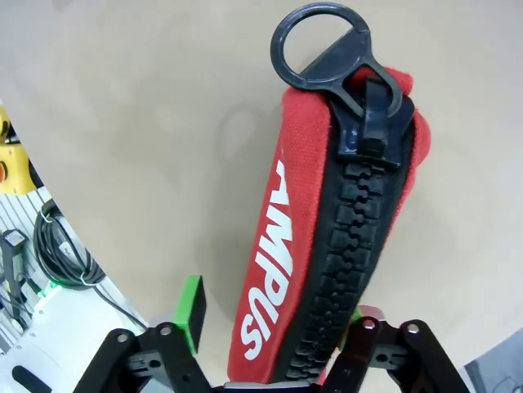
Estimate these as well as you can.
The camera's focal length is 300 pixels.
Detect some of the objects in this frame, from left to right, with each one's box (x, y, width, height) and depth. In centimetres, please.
yellow emergency stop box: [0, 105, 40, 91]; 32.3 cm
coiled black cable: [33, 200, 114, 129]; 38.5 cm

